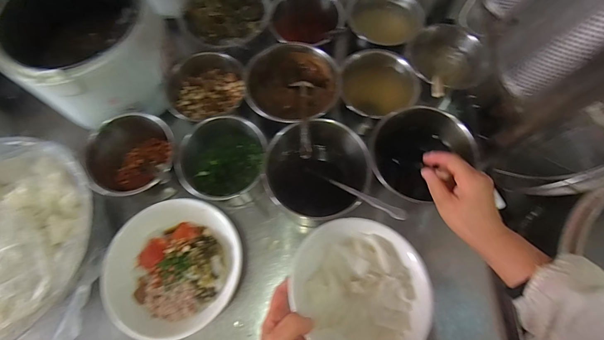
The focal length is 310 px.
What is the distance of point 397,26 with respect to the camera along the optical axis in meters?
0.62

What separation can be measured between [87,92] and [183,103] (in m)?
0.14

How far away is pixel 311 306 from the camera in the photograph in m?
0.36

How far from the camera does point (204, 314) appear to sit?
0.44 m

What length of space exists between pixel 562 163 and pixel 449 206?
0.20 m

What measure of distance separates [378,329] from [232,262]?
224 millimetres

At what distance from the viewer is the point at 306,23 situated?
2.037 feet

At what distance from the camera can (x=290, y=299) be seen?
1.165ft

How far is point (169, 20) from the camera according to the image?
0.57 m

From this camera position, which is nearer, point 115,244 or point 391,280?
point 391,280

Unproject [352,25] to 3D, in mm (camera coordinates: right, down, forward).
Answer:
(91, -260, 563)

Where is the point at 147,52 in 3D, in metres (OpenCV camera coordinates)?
(-0.238, -0.180, 0.479)

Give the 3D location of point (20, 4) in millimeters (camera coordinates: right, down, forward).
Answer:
(-443, -260, 490)

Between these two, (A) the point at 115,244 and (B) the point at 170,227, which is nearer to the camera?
(A) the point at 115,244

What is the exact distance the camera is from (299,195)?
54.4cm

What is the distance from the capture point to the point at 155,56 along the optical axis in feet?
1.60

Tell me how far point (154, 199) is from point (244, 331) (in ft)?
0.91

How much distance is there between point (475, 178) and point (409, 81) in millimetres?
250

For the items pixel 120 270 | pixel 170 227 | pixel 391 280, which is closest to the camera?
pixel 391 280

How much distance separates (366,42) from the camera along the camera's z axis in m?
0.58

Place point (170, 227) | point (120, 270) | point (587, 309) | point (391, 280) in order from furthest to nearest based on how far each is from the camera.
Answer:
1. point (170, 227)
2. point (120, 270)
3. point (391, 280)
4. point (587, 309)

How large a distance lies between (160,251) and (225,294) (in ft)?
0.40
